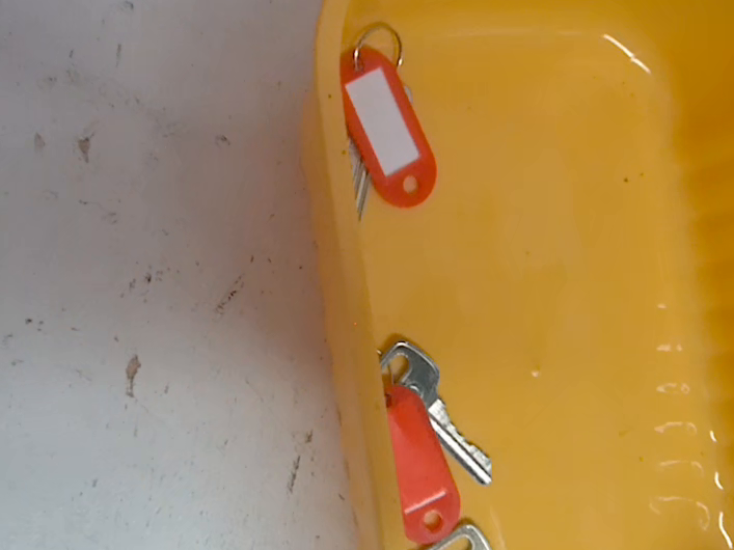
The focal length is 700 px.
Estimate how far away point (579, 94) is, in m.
0.25
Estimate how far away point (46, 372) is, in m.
0.20
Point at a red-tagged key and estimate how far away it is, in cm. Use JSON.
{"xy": [431, 502], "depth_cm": 21.3}
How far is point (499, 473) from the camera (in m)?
0.23
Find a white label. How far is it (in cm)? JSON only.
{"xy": [369, 91], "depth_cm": 21.8}
